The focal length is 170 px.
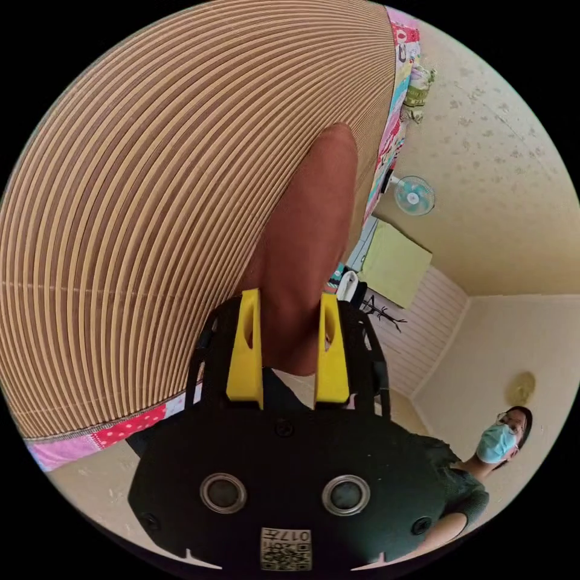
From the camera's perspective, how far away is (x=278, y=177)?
0.411 feet

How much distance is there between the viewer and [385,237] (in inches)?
88.18

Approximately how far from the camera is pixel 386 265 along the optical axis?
2304 mm

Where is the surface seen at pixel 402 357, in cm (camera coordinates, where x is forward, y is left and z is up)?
(256.6, -198.9, -109.2)

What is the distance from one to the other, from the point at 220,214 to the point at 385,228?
274.6 centimetres

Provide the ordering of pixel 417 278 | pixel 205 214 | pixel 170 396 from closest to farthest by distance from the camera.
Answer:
pixel 205 214 < pixel 170 396 < pixel 417 278

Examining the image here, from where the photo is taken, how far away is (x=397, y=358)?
2.595 metres

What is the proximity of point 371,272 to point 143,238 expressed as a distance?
2.631m

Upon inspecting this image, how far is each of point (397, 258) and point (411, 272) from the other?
33.0 centimetres

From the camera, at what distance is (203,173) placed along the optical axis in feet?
0.243

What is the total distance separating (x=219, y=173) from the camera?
8.2 centimetres

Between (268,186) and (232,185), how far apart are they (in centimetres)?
3.8

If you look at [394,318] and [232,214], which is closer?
[232,214]

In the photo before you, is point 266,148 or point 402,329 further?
point 402,329

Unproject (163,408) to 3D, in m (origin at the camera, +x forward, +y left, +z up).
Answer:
(0.141, 0.153, -0.133)

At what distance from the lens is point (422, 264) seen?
2.228 metres

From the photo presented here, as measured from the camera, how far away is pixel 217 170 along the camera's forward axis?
0.079 meters

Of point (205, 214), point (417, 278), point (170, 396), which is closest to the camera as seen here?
point (205, 214)

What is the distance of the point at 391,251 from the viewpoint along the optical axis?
7.412 ft

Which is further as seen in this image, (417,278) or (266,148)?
(417,278)

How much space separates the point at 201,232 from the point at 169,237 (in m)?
0.023

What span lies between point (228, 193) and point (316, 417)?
0.427ft

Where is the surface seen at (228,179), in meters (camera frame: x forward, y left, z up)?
(0.090, 0.041, 0.075)
